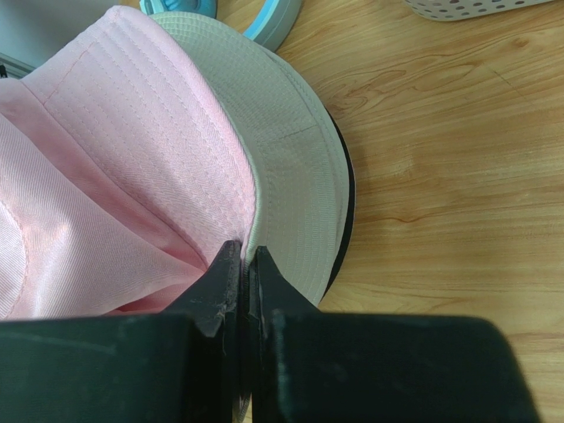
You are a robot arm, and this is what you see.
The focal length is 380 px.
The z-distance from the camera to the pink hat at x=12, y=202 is 15.0 centimetres.
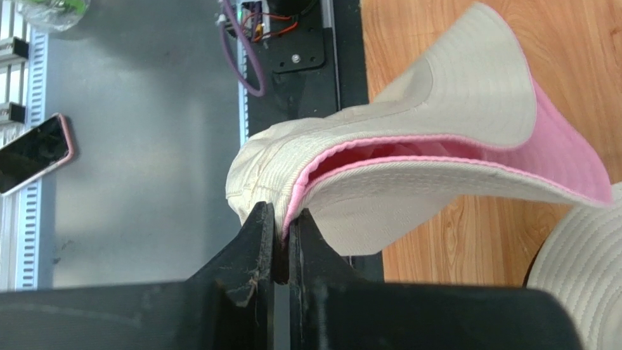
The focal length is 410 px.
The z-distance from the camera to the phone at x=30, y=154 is 61.3 centimetres.
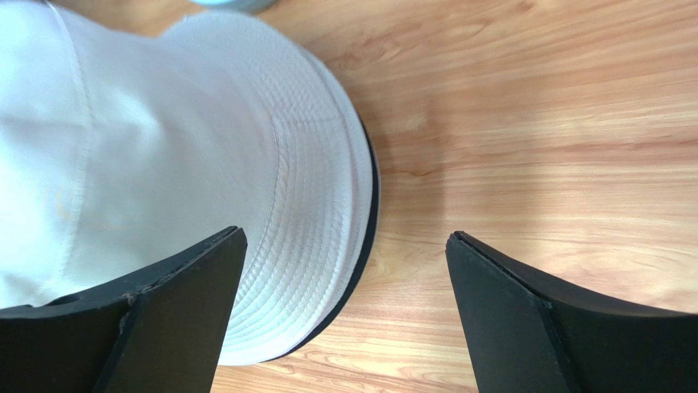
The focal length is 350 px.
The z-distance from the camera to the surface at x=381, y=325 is 32.0 centimetres.
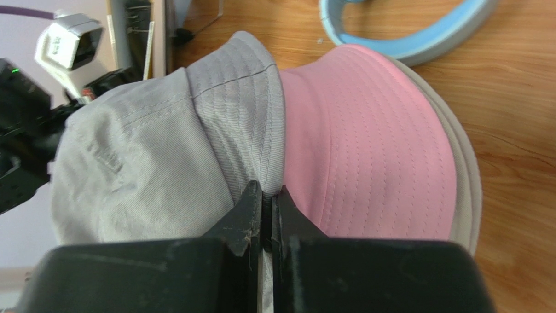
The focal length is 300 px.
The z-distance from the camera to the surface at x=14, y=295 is 44.0 centimetres.
